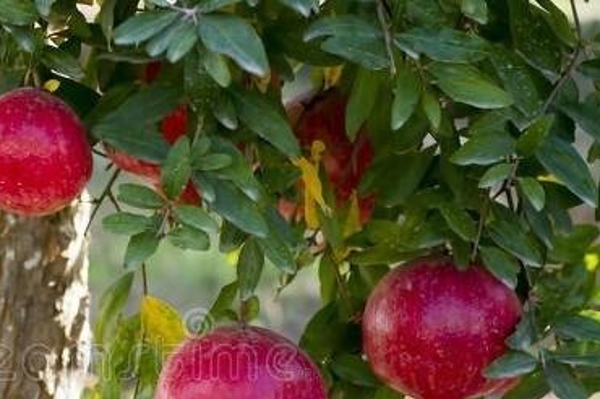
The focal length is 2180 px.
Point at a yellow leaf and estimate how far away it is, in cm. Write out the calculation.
Position in the image: (312, 185)
Edges: (313, 141), (313, 227)
Size in pixels = 227 - 141 = 86 px
Real size ≈ 4.7 cm
Distance = focal length · real size / size in pixels = 2180 · 4.7 / 86 = 119.1 cm
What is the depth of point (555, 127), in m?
1.15
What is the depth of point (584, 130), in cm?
113.7
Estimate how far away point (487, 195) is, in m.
1.16
